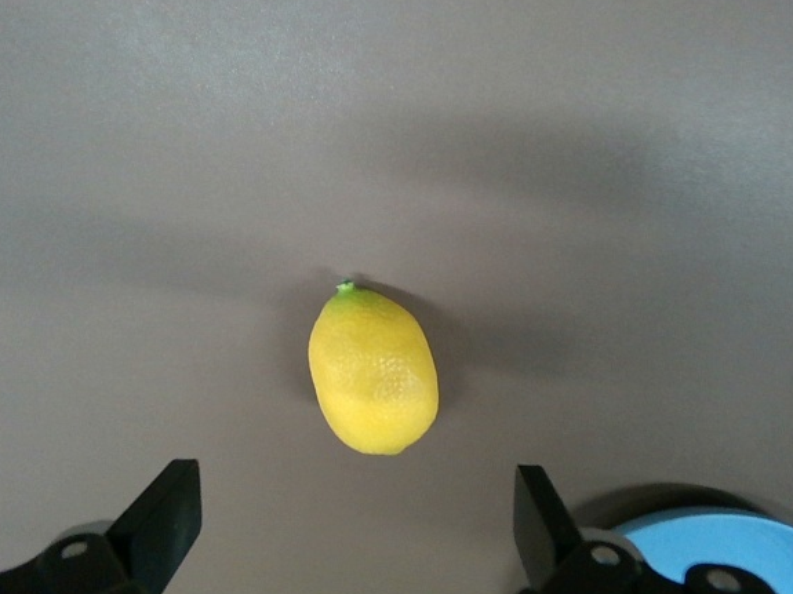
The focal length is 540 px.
What's the camera depth reading for the blue plate near column 733, row 546?
A. 334 millimetres
B. 169 millimetres
=> A.
Quick one: is the lemon near column 373, row 372 under 150 millimetres wide?
A. No
B. Yes
=> B.
Please, the length of the lemon near column 373, row 372?
A. 45 millimetres
B. 91 millimetres
=> B.
